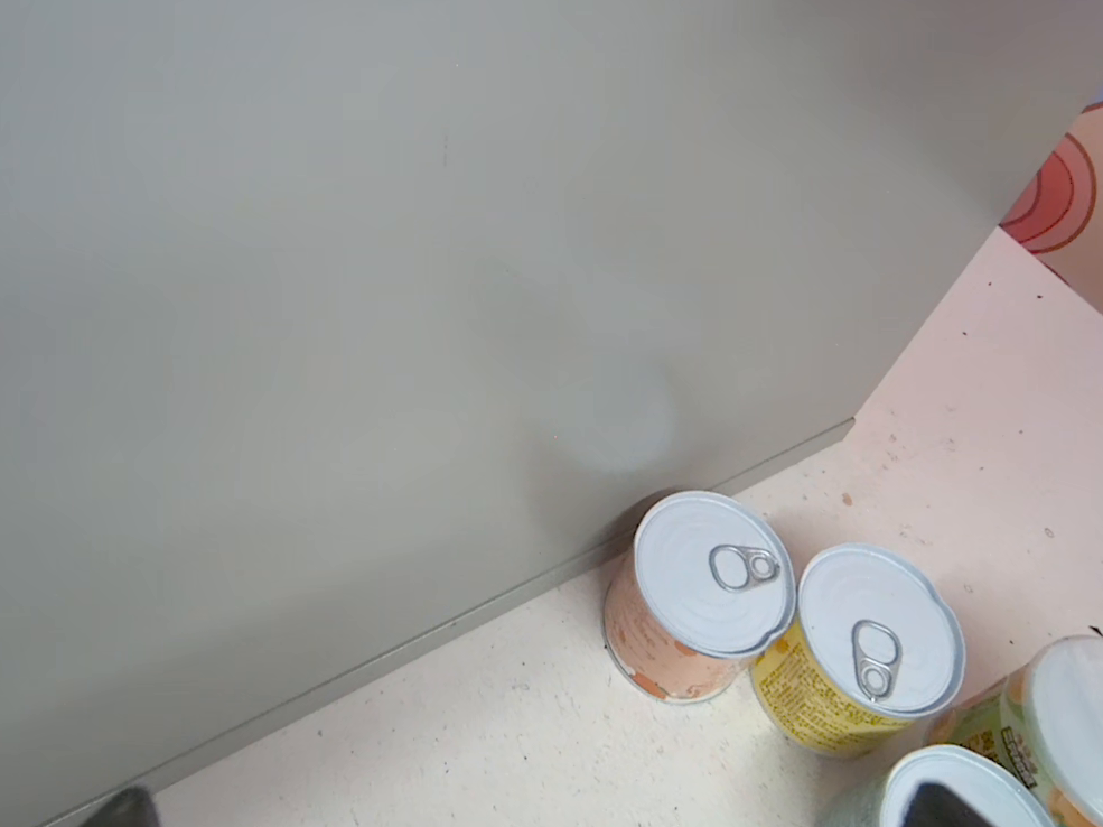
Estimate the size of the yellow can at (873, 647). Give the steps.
Physical size ≈ 9.1 cm
Edge pixels: (817, 751), (916, 568)
Apparent size = √((916 − 817)² + (751 − 568)²) = 208 px
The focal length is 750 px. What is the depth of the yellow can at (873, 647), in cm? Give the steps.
Depth = focal length × physical size ÷ apparent size = 750 × 9.1 ÷ 208 = 32.8 cm
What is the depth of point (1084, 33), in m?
0.261
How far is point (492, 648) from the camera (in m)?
0.365
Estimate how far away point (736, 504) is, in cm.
36.0
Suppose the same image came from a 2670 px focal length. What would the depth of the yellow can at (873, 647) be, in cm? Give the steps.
Depth = focal length × physical size ÷ apparent size = 2670 × 9.1 ÷ 208 = 116.8 cm
